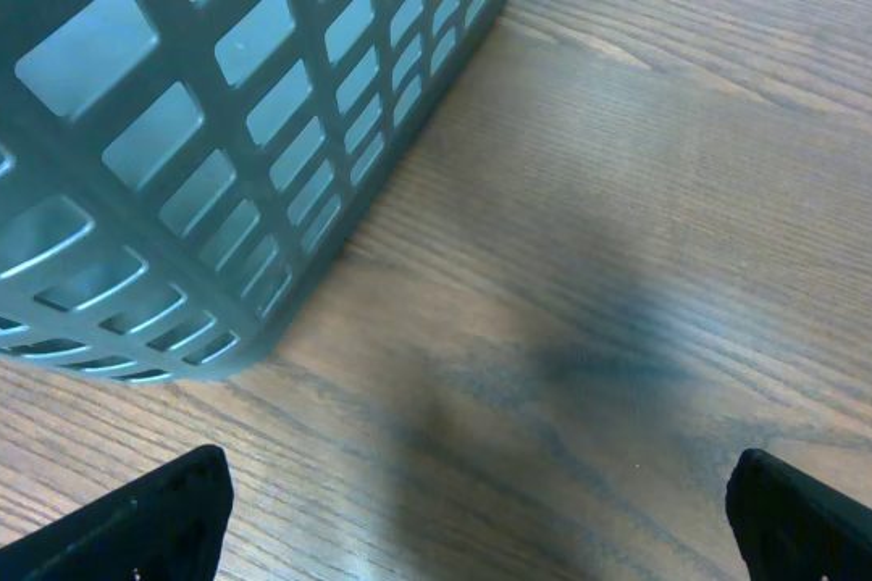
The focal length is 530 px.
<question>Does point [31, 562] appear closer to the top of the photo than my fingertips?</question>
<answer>no</answer>
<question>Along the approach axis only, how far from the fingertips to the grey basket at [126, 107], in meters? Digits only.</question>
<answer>0.035</answer>
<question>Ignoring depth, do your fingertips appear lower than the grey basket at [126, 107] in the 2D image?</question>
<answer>yes</answer>
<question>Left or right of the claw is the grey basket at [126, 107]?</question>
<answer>left</answer>
